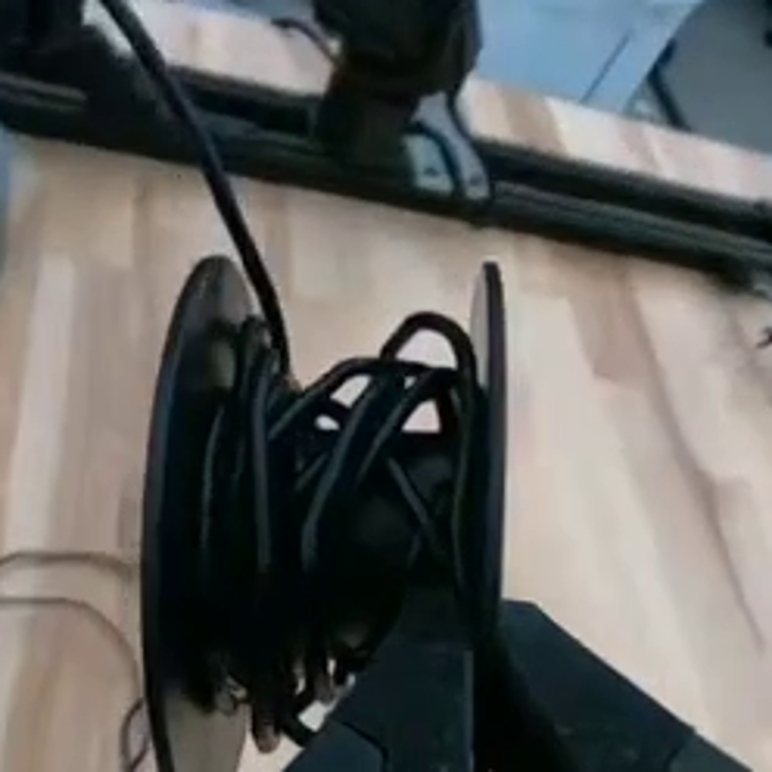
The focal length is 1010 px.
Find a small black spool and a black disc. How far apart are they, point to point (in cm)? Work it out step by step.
Small black spool: at (350, 487), depth ≈ 11.9 cm
Black disc: at (197, 714), depth ≈ 11.5 cm
Gap in the image plane ≈ 3.1 cm
Depth gap = 11.9 - 11.5 = 0.4 cm
Total distance = √(gap in the image plane² + depth gap²) = √(3.1² + 0.4²) = 3.1 cm
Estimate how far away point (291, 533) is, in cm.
12.0
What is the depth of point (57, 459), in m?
0.427
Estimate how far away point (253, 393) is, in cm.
12.5
